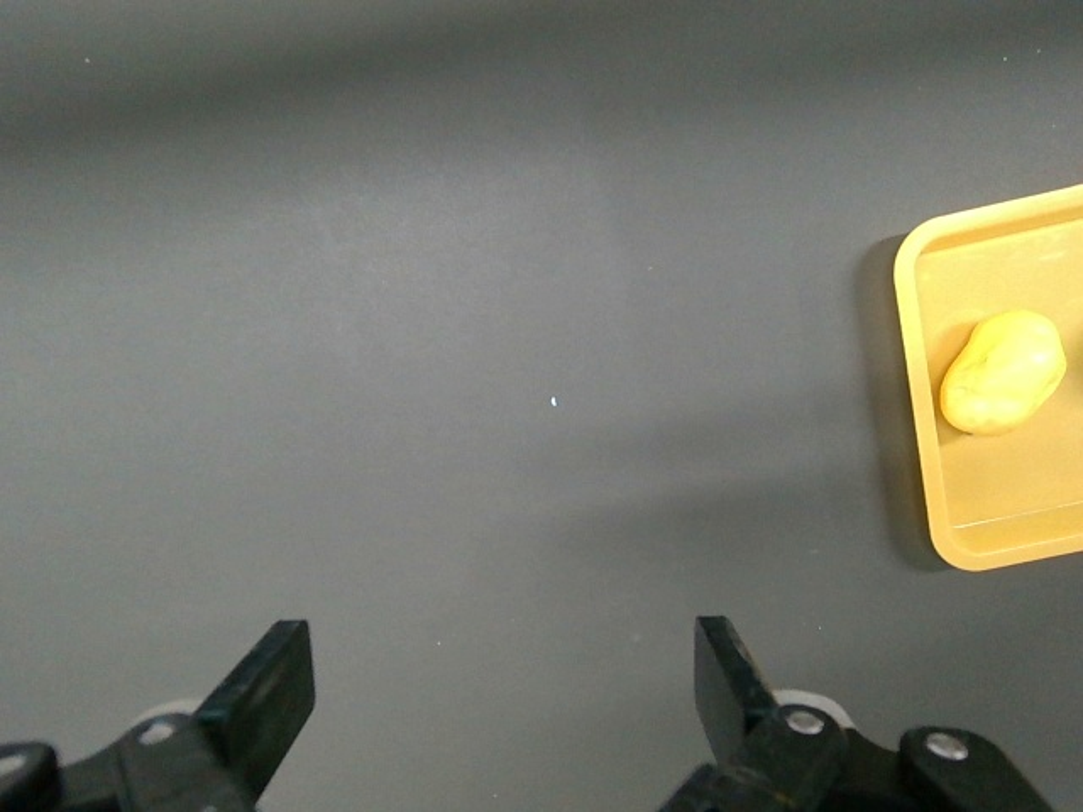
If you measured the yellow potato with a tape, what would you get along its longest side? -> 9.1 cm
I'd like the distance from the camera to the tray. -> 50.8 cm
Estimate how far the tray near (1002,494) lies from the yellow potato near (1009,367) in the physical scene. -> 11.6 cm
